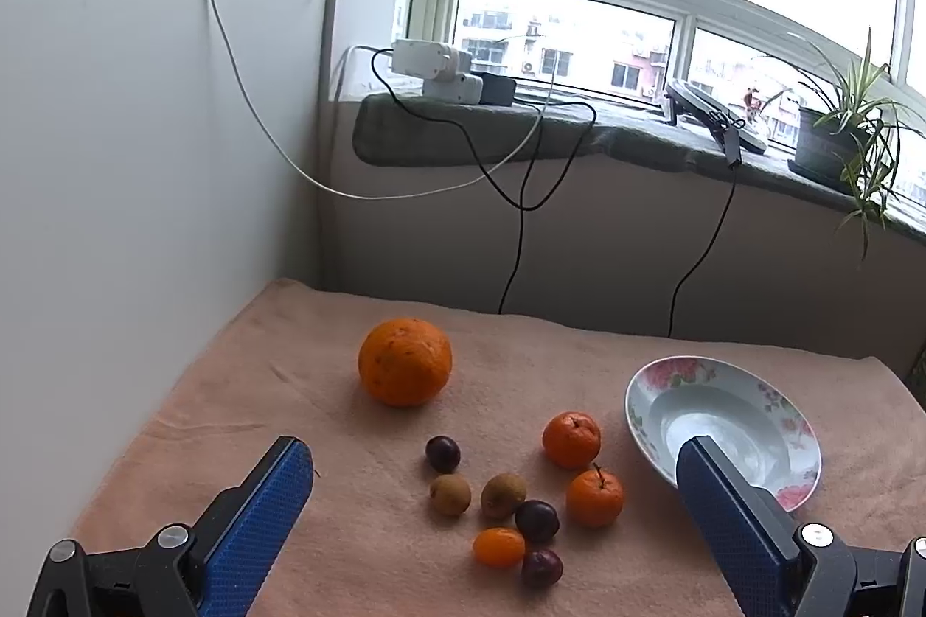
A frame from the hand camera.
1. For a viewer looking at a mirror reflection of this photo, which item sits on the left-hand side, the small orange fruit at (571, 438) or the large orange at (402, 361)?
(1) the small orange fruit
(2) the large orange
(1) the small orange fruit
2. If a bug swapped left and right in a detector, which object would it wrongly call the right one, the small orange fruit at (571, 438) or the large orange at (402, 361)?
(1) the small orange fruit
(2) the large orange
(2) the large orange
